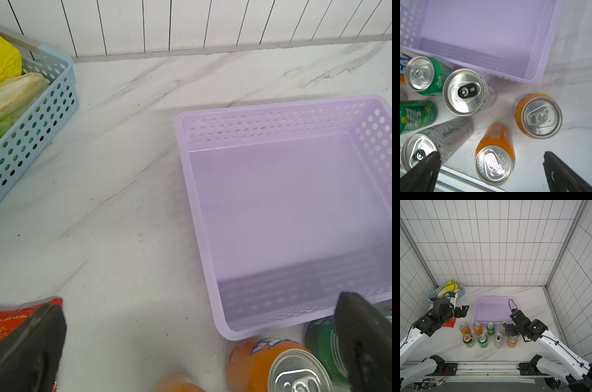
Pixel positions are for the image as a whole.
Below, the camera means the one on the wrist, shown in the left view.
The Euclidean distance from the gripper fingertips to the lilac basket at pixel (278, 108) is 35.2 centimetres.
